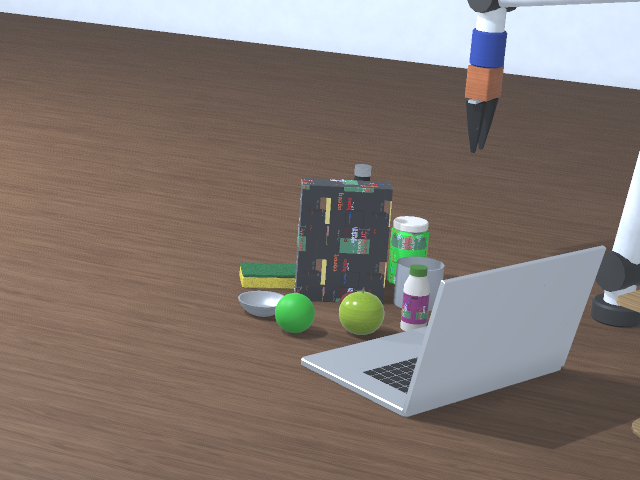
Input: What is the distance between the camera and the laptop at column 473, row 336? Answer in metres.
Output: 1.90m.
Input: Let me know the depth of the bottle at column 415, row 299. Answer in metres.
Output: 2.22m.
Input: Any idea how far the bottle at column 415, row 299 is from the bowl at column 260, row 302? Answer in metres.
Output: 0.28m.
Input: I'd like the distance from the camera to the bowl at column 260, row 302. Answer in metres.
Output: 2.31m.
Input: Report the depth value at the surface at column 305, row 245. Answer in metres.
Output: 2.33m.
Input: Measure how much further back the surface at column 205, row 146 is relative to the ball at column 294, row 313. Answer in metres.
Output: 1.36m.
Input: What's the depth of the surface at column 277, row 276 in this frame? Answer in metres.
Output: 2.41m.
